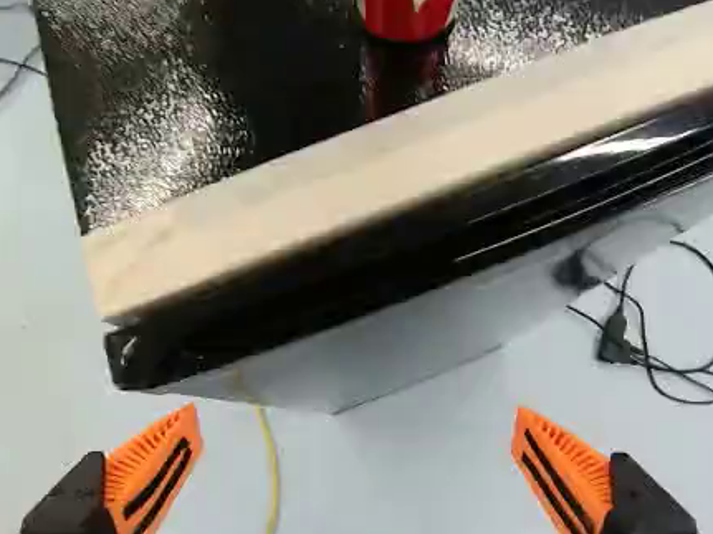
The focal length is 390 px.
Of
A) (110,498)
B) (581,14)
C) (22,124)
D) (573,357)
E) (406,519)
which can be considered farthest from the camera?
(22,124)

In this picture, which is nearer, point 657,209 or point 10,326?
point 657,209

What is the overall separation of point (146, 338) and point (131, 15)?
0.211 metres

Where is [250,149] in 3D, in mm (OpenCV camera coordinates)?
(-59, -64, 233)

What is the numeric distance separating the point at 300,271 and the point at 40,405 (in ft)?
3.702

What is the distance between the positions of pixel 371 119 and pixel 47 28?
225mm

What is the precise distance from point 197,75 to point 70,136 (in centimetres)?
8.3

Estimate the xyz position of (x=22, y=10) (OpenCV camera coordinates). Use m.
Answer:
(-1.165, -0.885, 1.493)

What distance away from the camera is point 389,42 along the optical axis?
0.835 feet

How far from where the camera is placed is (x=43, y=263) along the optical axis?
1105mm

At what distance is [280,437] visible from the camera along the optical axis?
2.921 ft

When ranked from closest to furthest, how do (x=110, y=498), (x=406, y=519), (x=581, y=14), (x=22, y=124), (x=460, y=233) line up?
1. (x=110, y=498)
2. (x=460, y=233)
3. (x=581, y=14)
4. (x=406, y=519)
5. (x=22, y=124)

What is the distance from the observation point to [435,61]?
0.247 m

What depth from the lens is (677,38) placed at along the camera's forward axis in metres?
0.239

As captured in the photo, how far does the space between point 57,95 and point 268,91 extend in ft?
0.433

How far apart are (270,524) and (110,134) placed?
2.881 ft

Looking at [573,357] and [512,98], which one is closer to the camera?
[512,98]

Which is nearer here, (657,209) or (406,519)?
(657,209)

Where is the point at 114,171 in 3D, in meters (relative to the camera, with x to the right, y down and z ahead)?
(-0.136, -0.053, 0.234)

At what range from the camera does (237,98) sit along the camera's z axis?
247mm

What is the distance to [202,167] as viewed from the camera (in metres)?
0.231

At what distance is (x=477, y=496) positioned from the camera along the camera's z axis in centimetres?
83.3

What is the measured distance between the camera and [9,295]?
107.7cm
